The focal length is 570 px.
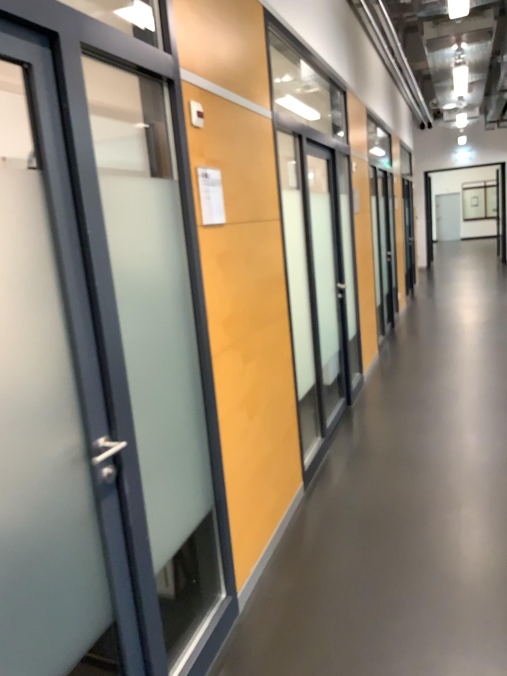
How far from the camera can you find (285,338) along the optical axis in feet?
9.92

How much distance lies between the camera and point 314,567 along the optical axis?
103 inches

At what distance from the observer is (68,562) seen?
1.44 metres

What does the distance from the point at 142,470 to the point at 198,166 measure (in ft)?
3.66

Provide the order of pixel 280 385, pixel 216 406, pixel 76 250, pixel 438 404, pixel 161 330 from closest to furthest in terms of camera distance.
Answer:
pixel 76 250
pixel 161 330
pixel 216 406
pixel 280 385
pixel 438 404

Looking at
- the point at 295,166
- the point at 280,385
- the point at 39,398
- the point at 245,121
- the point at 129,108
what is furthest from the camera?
the point at 295,166

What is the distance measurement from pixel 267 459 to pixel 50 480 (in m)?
1.50

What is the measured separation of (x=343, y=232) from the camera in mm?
4426

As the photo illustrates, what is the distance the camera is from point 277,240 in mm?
2936

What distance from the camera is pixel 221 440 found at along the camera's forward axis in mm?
2273

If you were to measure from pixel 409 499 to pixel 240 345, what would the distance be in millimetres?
1415

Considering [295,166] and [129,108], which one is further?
[295,166]

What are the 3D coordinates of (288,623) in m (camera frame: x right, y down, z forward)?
(0.14, 1.16, 2.26)

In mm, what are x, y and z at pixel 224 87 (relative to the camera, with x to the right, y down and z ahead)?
(-116, -1015, 2379)

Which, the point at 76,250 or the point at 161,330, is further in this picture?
the point at 161,330

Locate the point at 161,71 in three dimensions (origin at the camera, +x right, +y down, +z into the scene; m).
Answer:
(-0.30, -0.86, 1.90)

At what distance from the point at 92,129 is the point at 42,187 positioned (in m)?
0.23

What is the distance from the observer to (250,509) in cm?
256

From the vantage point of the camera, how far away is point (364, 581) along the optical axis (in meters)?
2.48

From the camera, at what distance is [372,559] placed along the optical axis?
262cm

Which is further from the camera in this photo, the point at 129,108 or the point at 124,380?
the point at 129,108

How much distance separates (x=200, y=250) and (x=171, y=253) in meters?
0.18

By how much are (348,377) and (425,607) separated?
2.51 m
